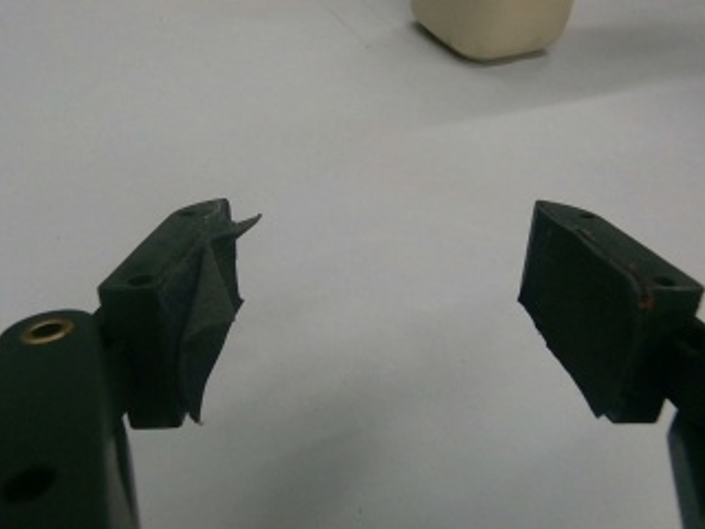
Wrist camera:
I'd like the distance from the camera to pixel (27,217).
176 millimeters
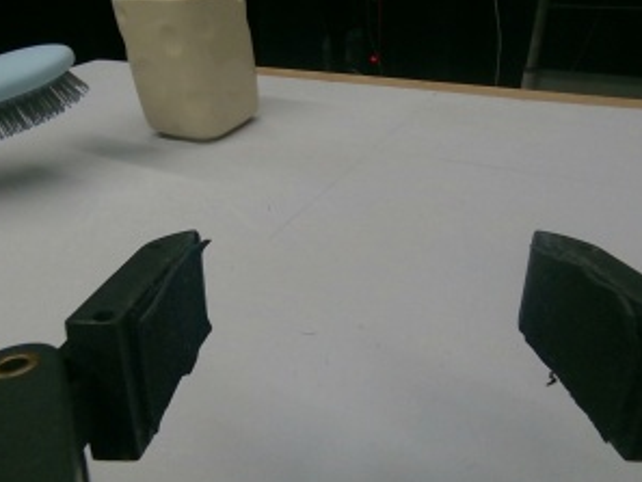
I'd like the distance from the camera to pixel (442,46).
1684 millimeters
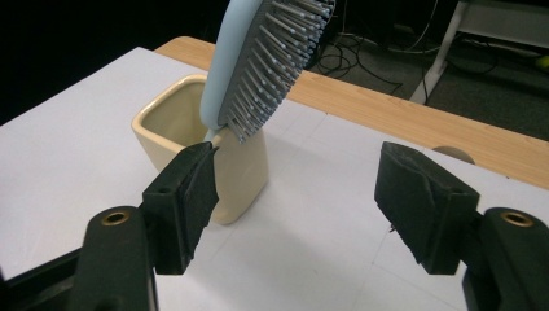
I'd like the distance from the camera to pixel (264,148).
262 millimeters
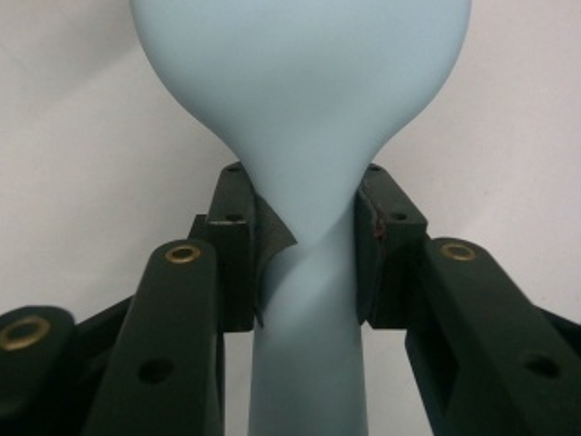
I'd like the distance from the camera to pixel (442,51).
77 millimeters
